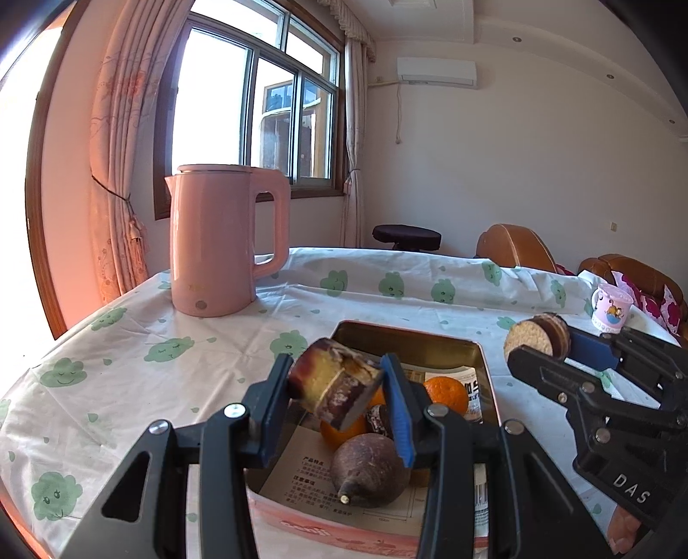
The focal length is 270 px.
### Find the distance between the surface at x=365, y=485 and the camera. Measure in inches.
It's 4.5 inches away.

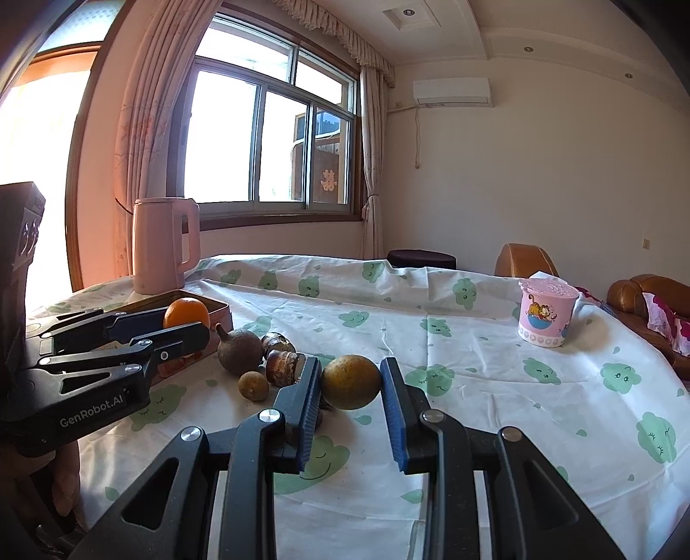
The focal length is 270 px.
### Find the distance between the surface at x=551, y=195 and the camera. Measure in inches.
It's 67.3 inches away.

